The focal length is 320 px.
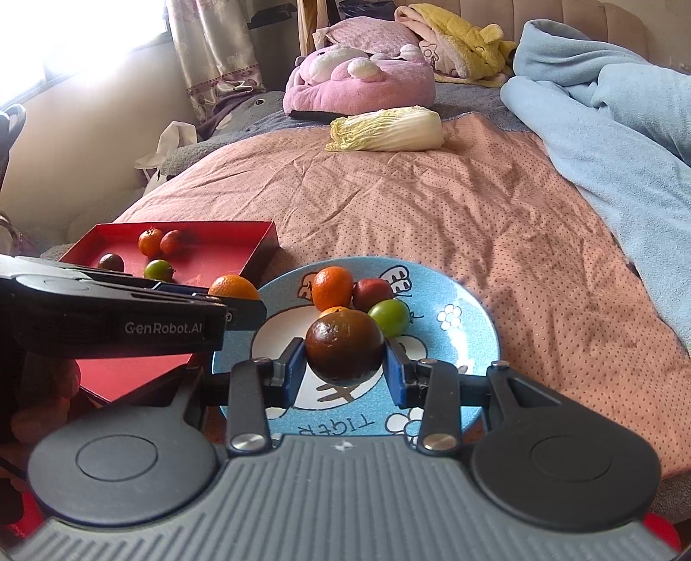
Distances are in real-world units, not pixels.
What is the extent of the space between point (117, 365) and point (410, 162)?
46.1 cm

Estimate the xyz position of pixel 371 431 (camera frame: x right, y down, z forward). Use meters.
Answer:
(0.017, 0.102, 0.186)

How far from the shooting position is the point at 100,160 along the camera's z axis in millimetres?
1058

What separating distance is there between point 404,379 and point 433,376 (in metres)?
0.012

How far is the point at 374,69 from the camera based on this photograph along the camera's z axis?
548mm

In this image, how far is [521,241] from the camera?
0.303m

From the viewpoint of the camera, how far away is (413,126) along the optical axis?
47.4 cm

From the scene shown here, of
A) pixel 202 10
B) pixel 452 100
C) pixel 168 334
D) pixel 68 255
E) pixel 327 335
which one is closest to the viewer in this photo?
pixel 168 334

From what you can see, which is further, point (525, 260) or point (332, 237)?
point (332, 237)

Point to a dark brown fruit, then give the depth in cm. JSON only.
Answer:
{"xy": [344, 348], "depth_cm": 12.5}

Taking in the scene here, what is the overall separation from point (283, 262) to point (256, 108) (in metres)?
1.249

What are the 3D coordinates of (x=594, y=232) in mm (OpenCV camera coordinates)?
(311, -47, 310)

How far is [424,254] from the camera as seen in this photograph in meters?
0.303

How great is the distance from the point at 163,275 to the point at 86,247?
0.224 m

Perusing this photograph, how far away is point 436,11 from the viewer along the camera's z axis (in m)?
0.914

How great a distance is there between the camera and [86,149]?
973 millimetres

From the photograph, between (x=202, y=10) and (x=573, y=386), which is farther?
(x=202, y=10)

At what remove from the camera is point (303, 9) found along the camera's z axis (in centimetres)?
111.0
